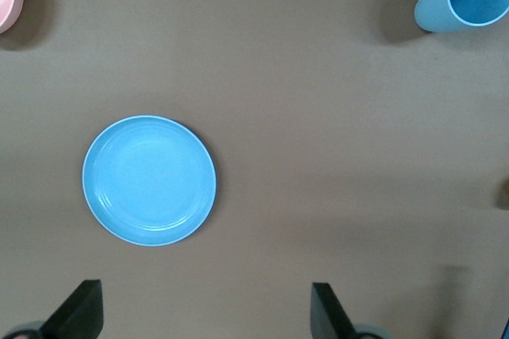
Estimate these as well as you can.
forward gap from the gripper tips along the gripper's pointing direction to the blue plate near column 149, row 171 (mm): 380
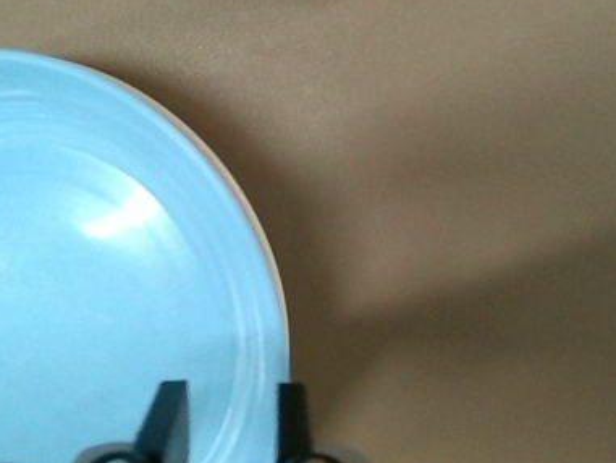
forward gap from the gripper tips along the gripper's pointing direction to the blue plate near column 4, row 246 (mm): 76
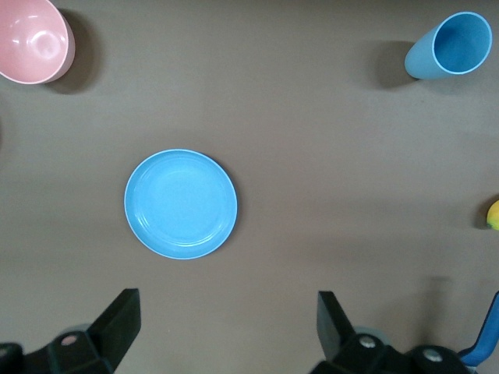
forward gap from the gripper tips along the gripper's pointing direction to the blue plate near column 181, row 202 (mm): 384
